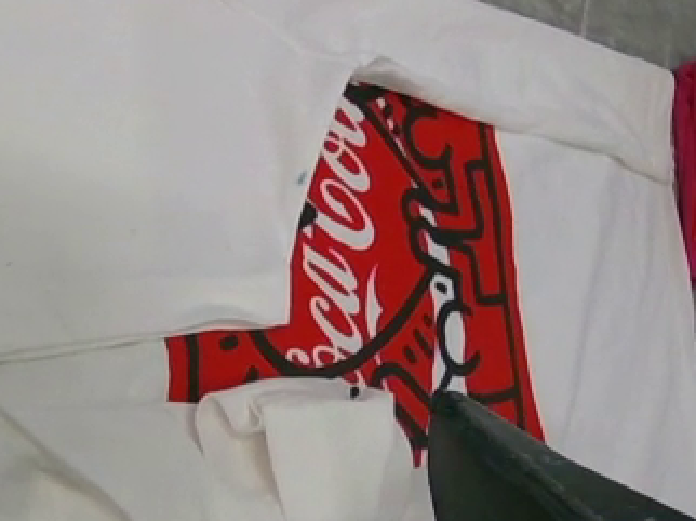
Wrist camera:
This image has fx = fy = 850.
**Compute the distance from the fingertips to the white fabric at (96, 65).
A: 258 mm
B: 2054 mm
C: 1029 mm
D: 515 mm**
A: 258 mm

